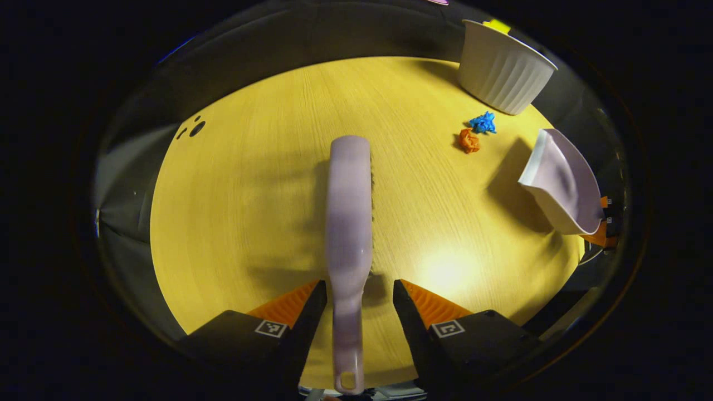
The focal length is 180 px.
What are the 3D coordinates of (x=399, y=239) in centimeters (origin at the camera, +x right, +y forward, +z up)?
(4.1, 16.3, -3.8)

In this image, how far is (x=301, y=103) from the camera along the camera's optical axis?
223 mm

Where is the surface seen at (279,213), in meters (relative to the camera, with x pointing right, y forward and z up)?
(-0.079, 0.173, -0.010)

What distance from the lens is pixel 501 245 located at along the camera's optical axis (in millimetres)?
155

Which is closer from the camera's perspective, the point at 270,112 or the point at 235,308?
the point at 235,308

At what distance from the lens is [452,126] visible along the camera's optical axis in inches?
7.93

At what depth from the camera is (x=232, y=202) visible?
0.588 feet

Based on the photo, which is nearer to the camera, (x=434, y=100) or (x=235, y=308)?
(x=235, y=308)

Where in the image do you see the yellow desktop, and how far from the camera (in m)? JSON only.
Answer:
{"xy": [250, 223], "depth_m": 0.172}

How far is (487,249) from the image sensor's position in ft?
0.508

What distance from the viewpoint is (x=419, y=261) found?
0.156 meters

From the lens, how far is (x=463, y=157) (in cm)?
18.7

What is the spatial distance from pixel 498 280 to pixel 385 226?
16.3 cm

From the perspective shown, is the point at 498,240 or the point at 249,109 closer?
the point at 498,240

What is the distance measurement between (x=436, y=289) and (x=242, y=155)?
296mm

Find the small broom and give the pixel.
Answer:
(349, 223)

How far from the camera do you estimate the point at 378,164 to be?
18.7 centimetres

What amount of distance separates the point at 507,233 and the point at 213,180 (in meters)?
0.398

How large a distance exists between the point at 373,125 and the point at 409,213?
0.426 feet
